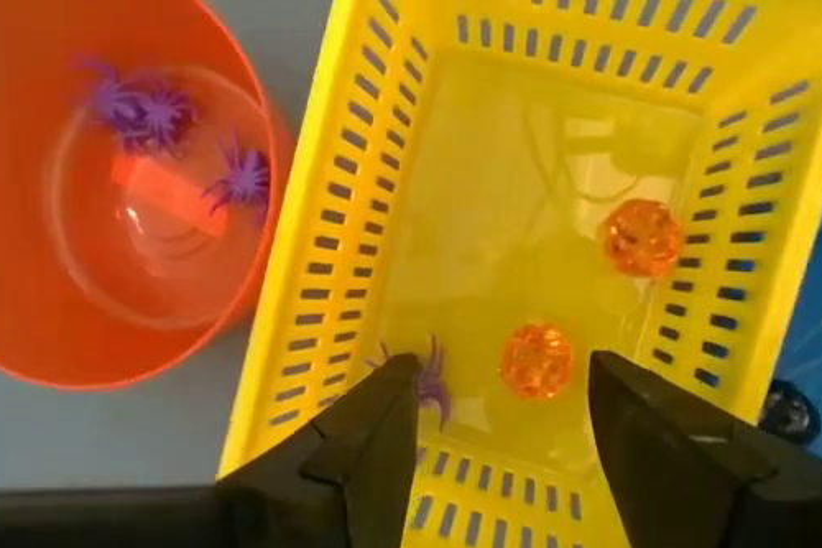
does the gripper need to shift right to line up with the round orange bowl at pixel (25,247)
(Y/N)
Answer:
N
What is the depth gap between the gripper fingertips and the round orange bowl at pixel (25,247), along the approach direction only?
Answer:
approx. 7.9 cm
